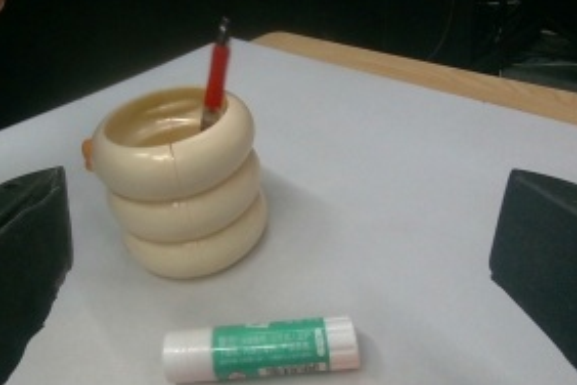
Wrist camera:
Quick question, how long is the glue stick? Tell me briefly.
Best guess, 9.5 centimeters.
Teleop here, how wide is the glue stick so I can set the jaws? Tell me briefly.
Approximately 2.4 centimeters.
how far is it the glue stick at (305, 345) to the pen at (215, 87)
Tell me briefly.
15.4 centimeters
Measure the width of the cup from the image. Tell me briefly.
Best guess: 9.5 centimeters.
Which is farther out, the glue stick or the pen? Tell me briefly.
Probably the pen.
